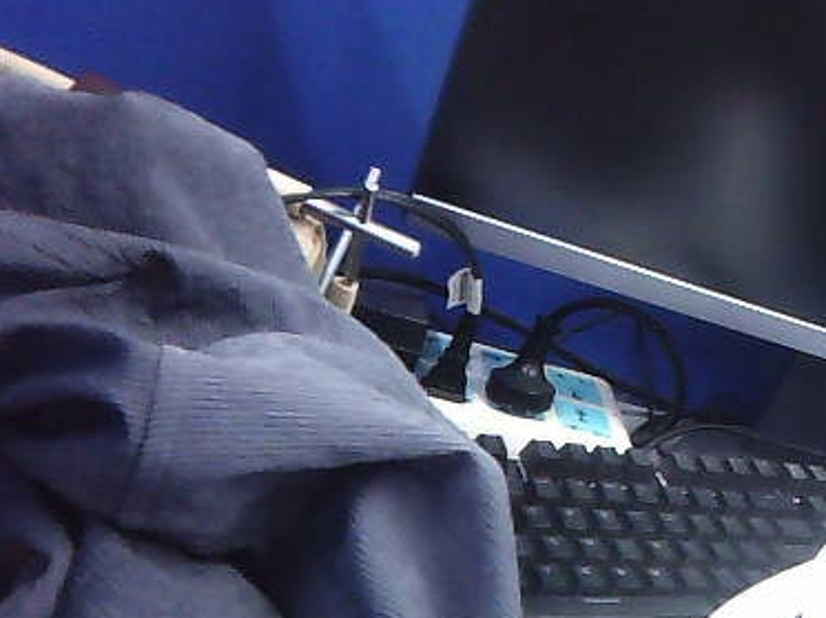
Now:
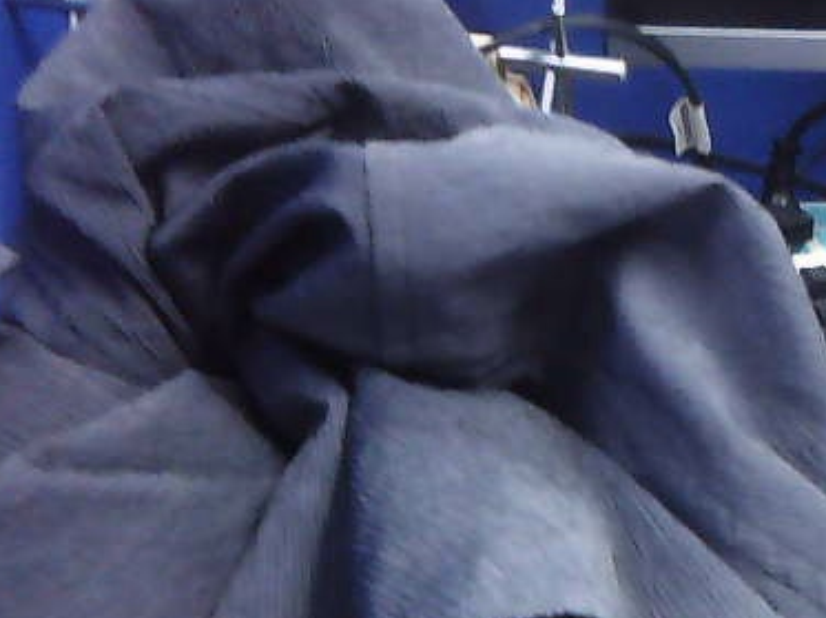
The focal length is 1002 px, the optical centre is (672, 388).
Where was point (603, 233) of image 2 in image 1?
[356, 464]
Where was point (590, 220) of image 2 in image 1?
[348, 456]
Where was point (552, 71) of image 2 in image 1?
[351, 230]
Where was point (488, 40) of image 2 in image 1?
[298, 189]
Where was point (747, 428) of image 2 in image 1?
out of view
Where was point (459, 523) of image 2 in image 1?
out of view
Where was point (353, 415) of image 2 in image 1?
[74, 575]
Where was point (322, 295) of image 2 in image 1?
[77, 463]
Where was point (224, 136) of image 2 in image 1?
[19, 273]
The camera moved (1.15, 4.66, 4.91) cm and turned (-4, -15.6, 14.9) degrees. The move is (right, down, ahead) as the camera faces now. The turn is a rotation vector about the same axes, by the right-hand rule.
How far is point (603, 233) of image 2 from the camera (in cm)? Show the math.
In image 1: (356, 464)
Lens distortion: small
Corrected for the turn = (356, 464) rotated by (4, 15.6, -14.9) degrees = (656, 433)
Disparity in y = 433 - 233 = 200 px
Pixels from centre = 433 - 388 = 45 px
Depth = (focal length * move down - pixels from centre * move ahead) / disparity = (1002 * 4.66 - 45 * 4.91) / 200 = (4669.32 - 220.95) / 200 = 4448.37 / 200 = 22.2 cm
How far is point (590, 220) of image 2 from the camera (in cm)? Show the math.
In image 1: (348, 456)
Lens distortion: small
Corrected for the turn = (348, 456) rotated by (4, 15.6, -14.9) degrees = (647, 427)
Disparity in y = 427 - 220 = 207 px
Pixels from centre = 427 - 388 = 39 px
Depth = (focal length * move down - pixels from centre * move ahead) / disparity = (1002 * 4.66 - 39 * 4.91) / 207 = (4669.32 - 191.49) / 207 = 4477.83 / 207 = 21.6 cm
